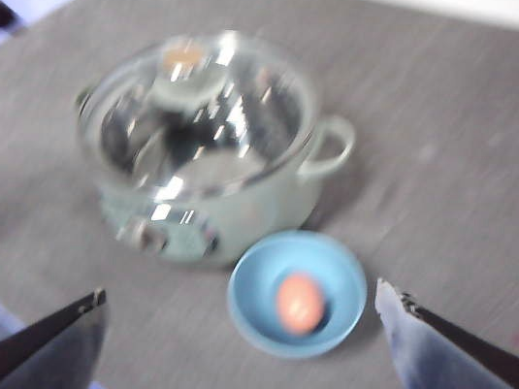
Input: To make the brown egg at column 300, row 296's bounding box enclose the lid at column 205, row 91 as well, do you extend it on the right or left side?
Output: left
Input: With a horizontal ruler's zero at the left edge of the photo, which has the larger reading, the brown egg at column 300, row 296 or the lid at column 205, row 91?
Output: the brown egg
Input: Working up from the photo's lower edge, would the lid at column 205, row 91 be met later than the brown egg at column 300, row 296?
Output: yes
